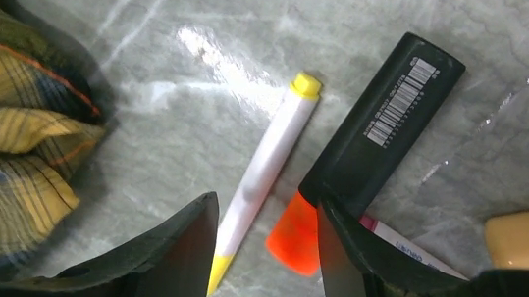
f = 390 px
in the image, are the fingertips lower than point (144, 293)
no

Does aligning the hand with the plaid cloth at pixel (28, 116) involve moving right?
no

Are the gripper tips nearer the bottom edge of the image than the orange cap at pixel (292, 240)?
no

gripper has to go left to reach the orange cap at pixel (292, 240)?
no

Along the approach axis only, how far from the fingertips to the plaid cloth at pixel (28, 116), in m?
0.028

